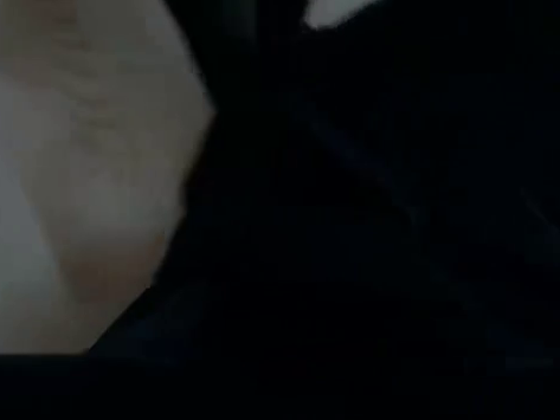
Input: Range to the surface at [124, 238] (centimetres)? Round it. Say it as you would aloud.
Output: fifteen centimetres
Input: Would the surface at [199, 148] be more than 13 centimetres from the camera in this shot?
Output: yes
Input: Estimate depth: the surface at [143, 246]. (in centimetres) Round it. Say it as you would aloud.
Output: sixteen centimetres
Input: So how far is the surface at [124, 238] from the surface at [87, 307] (centimetres)? Round it. Say it as you would aloud.
Output: three centimetres
Input: What depth would a depth sensor at the camera report for the surface at [34, 285] (centimetres)? Round it. Say it as you would aloud.
Output: fourteen centimetres
